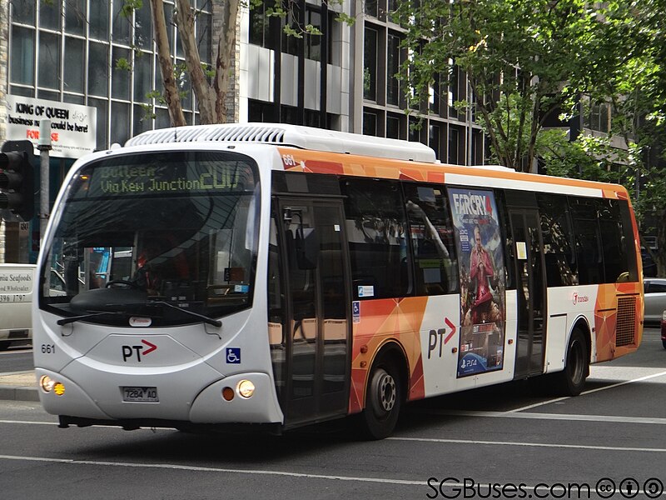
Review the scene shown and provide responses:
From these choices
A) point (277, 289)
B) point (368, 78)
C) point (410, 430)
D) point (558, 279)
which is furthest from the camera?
point (368, 78)

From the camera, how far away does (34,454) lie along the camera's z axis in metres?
10.7

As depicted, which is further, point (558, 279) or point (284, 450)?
point (558, 279)

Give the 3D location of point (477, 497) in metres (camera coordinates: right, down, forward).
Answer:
(1.01, 1.73, 8.50)

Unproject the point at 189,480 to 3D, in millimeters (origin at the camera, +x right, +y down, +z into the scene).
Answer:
(-1092, 1751, 9219)

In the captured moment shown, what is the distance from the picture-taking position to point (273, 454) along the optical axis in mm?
10727

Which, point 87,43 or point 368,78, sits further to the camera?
point 368,78

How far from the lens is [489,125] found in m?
35.5

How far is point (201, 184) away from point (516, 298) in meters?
5.49

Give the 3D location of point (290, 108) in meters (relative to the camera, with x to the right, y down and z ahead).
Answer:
(-1.50, -5.03, 43.16)

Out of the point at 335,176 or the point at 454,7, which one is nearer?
the point at 335,176

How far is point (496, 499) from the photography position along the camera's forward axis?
27.6ft

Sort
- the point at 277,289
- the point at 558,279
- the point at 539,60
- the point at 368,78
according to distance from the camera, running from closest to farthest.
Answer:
the point at 277,289, the point at 558,279, the point at 539,60, the point at 368,78

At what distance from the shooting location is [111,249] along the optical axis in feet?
34.1

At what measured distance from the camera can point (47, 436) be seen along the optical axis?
1206 cm

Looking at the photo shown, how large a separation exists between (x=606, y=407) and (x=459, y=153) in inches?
1661

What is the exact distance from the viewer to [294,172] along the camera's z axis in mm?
10688

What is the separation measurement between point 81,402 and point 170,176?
207cm

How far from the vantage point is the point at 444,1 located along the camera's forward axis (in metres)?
35.8

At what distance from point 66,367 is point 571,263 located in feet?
26.5

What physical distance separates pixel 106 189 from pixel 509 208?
5854mm

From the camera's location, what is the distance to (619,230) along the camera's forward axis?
18078 mm

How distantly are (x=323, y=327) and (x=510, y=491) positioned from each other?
8.52 feet
